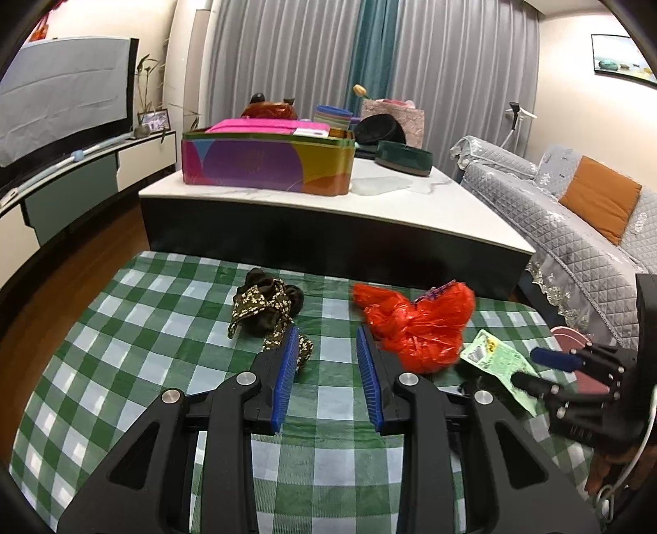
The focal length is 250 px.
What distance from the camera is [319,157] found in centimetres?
28.1

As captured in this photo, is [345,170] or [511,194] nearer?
[345,170]

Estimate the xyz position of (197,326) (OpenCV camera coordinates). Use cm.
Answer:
(-14.0, 6.3, 23.9)

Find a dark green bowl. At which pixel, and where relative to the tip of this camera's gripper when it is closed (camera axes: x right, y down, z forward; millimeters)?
(405, 157), offset (174, -286, 387)

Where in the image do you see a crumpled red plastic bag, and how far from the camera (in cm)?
(415, 325), 21.5 cm

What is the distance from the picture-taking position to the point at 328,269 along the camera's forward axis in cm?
32.6

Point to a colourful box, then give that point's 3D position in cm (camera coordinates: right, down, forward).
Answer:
[267, 162], at (-7.5, -13.0, 28.7)

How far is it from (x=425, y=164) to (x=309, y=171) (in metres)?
0.365

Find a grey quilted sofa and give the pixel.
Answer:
(575, 230)

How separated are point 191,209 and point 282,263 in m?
0.143

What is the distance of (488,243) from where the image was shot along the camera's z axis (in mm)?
284

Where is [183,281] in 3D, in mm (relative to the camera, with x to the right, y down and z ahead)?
(-191, 17, 293)

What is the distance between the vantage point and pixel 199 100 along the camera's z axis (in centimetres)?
135.5

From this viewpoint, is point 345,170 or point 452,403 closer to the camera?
point 452,403

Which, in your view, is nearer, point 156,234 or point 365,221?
point 365,221

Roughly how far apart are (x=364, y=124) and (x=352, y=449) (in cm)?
73.6

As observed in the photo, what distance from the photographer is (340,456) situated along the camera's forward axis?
15.6 centimetres

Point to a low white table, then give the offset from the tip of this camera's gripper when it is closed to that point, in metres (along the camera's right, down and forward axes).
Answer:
[411, 206], offset (0.115, -0.121, 0.202)

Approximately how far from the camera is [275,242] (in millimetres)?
308

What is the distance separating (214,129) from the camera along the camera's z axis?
332mm

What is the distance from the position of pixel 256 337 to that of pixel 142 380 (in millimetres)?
129

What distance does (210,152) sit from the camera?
0.922 feet
